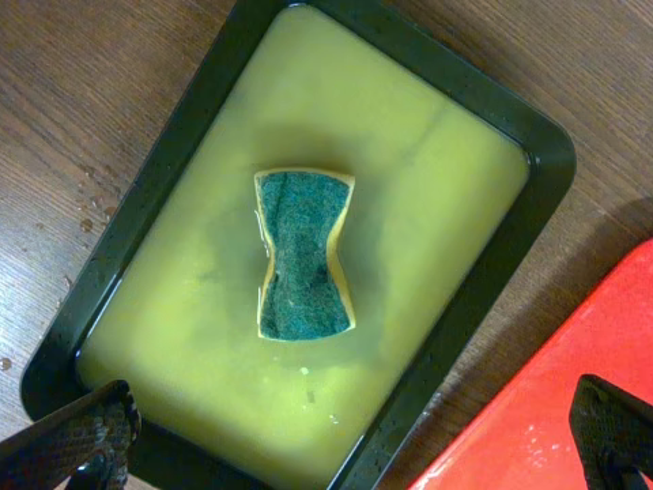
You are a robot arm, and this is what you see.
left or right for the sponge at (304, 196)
left
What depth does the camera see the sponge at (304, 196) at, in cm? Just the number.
23.0
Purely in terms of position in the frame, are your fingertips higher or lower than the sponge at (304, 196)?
lower
